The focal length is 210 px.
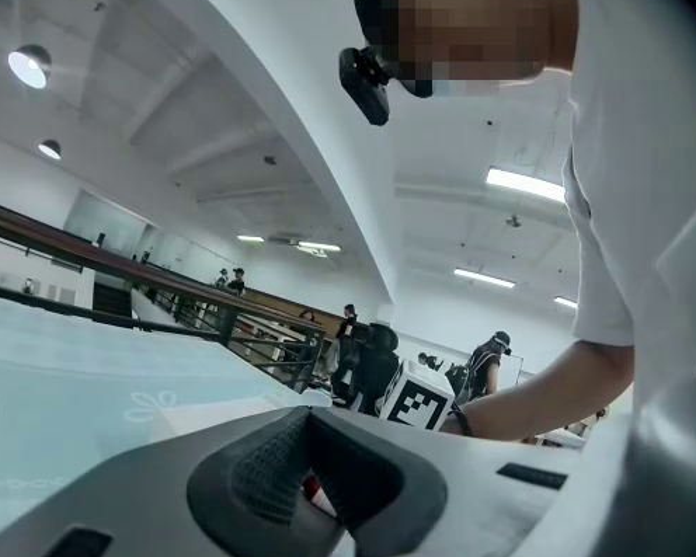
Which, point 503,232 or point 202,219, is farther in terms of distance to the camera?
point 202,219

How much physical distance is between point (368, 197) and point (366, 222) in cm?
31.0

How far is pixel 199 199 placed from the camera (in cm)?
545.0

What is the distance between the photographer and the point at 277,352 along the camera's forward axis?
8.452 ft

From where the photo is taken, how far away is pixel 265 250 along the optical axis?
697.6 centimetres

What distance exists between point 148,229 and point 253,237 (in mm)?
3421

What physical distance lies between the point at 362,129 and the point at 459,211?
228.4 cm

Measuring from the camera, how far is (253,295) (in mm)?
6608

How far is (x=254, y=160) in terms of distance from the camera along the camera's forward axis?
3649mm

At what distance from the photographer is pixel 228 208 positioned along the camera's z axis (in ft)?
18.867

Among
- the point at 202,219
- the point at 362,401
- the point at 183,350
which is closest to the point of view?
the point at 183,350

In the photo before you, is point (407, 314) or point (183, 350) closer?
point (183, 350)

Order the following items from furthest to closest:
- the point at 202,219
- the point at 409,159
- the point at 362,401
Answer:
1. the point at 202,219
2. the point at 409,159
3. the point at 362,401

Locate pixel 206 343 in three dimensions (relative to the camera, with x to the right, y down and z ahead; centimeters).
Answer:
(-63.4, 28.6, 79.5)

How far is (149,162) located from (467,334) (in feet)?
30.822

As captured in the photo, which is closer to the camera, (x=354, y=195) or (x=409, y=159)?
(x=354, y=195)

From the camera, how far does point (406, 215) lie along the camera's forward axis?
13.618ft

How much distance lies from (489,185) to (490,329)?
11.557 feet

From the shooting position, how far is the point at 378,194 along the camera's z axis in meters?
2.918

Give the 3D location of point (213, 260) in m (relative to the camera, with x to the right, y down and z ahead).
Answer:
(-4.423, -0.705, 6.205)

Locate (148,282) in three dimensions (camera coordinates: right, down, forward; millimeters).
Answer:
(-800, -5, 631)

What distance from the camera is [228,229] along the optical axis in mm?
6599

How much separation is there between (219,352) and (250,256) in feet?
23.134
